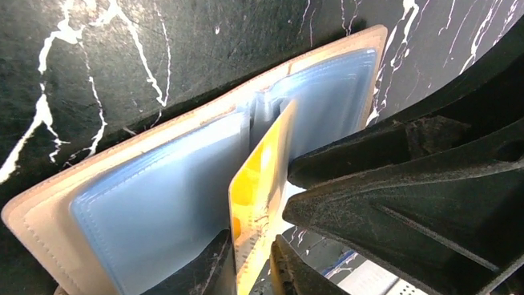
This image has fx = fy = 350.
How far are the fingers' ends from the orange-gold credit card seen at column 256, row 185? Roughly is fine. 3 centimeters
